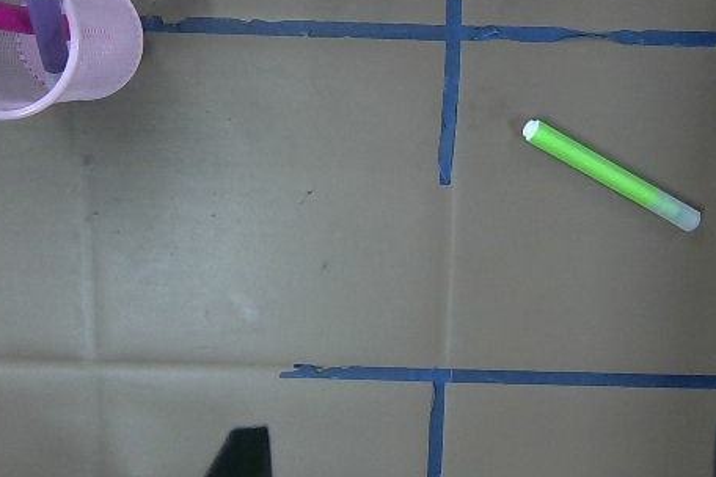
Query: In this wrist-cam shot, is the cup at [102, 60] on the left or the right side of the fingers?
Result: Left
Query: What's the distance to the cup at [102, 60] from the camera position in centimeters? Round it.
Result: 42 centimetres
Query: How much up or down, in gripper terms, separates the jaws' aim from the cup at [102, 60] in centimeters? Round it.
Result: Up: 10 centimetres
